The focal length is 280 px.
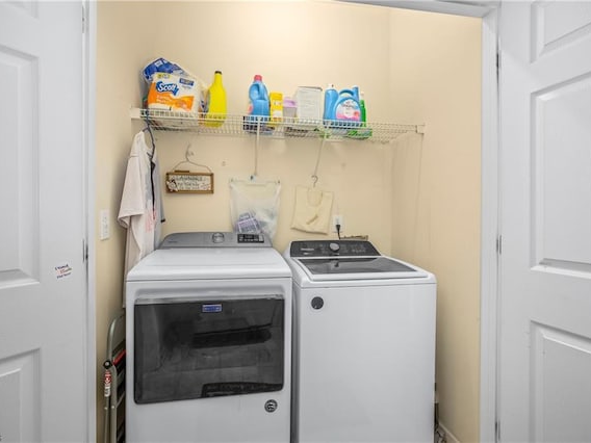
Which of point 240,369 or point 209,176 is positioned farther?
point 209,176

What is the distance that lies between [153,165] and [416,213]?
5.66ft

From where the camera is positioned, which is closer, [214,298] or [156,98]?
[214,298]

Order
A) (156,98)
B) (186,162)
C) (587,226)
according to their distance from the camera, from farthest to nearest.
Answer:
(186,162)
(156,98)
(587,226)

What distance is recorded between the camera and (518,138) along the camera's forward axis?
116 centimetres

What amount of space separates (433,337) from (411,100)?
59.8 inches

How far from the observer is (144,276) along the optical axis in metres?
1.22

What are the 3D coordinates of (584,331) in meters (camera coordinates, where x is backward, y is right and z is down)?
(-0.96, 0.95, 0.36)

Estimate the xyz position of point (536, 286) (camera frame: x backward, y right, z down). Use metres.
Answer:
(-1.11, 0.92, 0.25)

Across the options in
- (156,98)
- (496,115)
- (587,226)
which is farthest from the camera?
(156,98)

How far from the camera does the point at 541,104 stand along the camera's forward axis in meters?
1.08

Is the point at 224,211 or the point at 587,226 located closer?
the point at 587,226

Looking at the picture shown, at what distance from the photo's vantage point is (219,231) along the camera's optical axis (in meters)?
2.03

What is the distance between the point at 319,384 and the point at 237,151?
61.3 inches

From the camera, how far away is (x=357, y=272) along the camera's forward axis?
1469mm

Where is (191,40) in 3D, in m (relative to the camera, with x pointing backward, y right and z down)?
(-1.98, -0.73, -1.28)

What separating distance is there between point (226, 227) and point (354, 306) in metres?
1.09

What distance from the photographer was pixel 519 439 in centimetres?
117

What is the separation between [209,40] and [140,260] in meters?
1.60

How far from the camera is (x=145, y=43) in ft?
6.00

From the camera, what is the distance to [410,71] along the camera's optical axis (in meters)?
1.99

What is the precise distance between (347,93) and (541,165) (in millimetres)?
1123

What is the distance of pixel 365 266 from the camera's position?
64.0 inches
